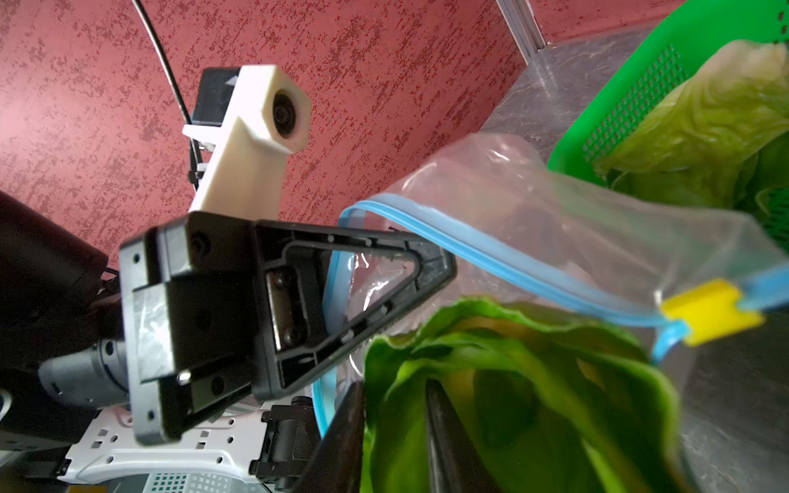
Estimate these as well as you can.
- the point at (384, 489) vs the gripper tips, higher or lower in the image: lower
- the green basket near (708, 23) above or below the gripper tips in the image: above
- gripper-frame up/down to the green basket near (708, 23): up by 14.7 cm
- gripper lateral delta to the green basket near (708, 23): right by 31.7 cm
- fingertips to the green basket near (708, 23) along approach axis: 27.8 cm
